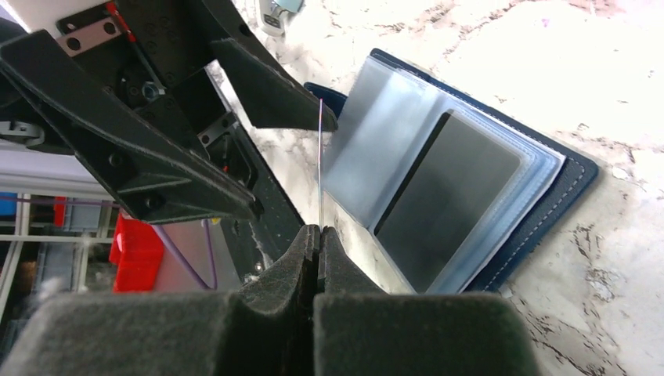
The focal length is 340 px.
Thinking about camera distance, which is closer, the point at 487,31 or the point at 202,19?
the point at 487,31

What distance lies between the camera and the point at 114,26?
17.9 centimetres

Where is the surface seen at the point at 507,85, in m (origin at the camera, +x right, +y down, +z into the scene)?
(0.086, -0.051, 0.166)

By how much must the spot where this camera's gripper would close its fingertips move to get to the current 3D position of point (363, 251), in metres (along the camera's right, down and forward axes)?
(0.026, 0.023, 0.087)

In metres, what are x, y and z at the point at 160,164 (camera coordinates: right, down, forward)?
(-0.086, -0.013, 0.168)

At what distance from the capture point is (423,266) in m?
0.180

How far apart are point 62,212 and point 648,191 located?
270.6cm

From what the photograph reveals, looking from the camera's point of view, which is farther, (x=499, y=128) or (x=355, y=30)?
(x=355, y=30)

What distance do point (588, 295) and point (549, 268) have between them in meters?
0.016

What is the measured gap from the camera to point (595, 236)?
0.431 feet

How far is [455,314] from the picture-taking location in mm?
32

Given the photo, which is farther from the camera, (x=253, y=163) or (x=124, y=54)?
(x=253, y=163)

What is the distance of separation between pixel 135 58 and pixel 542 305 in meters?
0.244

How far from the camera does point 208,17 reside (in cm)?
19.8

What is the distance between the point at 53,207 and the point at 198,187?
2654 millimetres

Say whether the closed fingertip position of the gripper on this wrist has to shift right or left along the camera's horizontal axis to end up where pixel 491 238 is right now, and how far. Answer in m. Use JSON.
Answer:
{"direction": "right", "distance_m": 0.076}

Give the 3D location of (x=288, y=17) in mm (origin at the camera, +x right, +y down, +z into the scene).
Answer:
(-49, -188, 368)

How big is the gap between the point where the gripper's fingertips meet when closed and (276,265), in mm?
53

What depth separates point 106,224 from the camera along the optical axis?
87.54 inches

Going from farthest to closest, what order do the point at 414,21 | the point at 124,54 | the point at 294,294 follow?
1. the point at 414,21
2. the point at 124,54
3. the point at 294,294

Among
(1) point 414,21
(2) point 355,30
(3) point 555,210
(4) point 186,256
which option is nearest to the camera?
(3) point 555,210

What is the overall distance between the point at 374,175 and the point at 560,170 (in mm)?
104

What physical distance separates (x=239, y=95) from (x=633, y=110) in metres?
0.207

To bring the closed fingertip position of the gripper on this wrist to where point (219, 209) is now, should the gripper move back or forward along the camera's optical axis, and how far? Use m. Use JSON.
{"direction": "forward", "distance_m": 0.023}

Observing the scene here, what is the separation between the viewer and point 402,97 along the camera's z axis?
0.205 meters

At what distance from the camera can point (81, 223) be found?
7.092ft

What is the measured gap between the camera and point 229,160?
1.438ft
